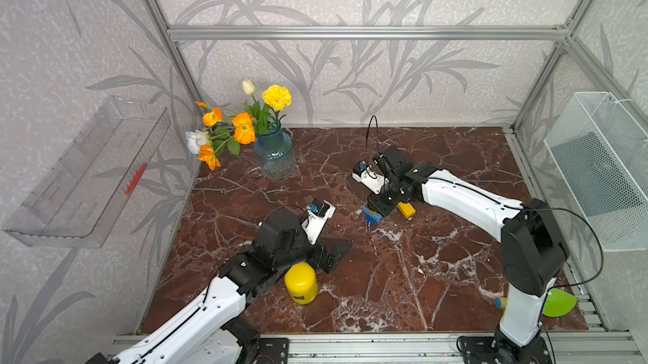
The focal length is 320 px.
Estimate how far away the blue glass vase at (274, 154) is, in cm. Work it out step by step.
Endpoints: (257, 158), (292, 149)
Physical size ≈ 11.1 cm
Size in the image = sqrt((292 - 257)^2 + (158 - 149)^2) = 36 px
Distance = focal length * physical size / size in the image = 320 * 11.1 / 36 = 98.7 cm
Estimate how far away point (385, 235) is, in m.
0.95
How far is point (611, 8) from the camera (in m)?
0.84
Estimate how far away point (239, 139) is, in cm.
72.6
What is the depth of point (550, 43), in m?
1.01
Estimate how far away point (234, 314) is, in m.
0.54
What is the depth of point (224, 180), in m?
1.08
